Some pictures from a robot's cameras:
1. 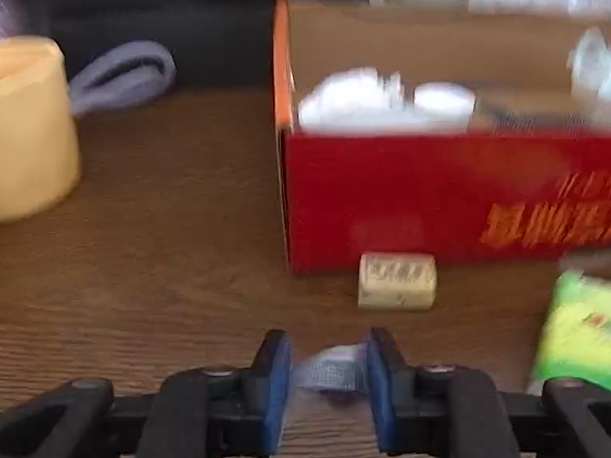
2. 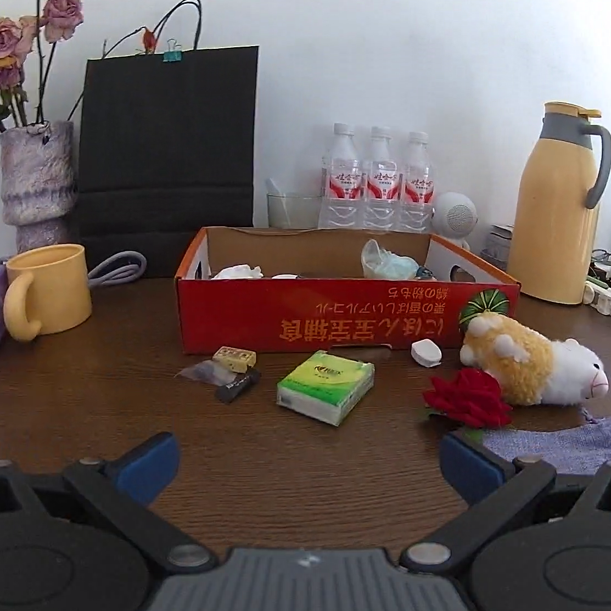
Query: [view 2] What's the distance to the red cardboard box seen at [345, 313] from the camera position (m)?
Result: 0.361
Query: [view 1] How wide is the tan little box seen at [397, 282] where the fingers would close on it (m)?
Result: 0.033
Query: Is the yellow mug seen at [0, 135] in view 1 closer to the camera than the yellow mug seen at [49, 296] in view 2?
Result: yes
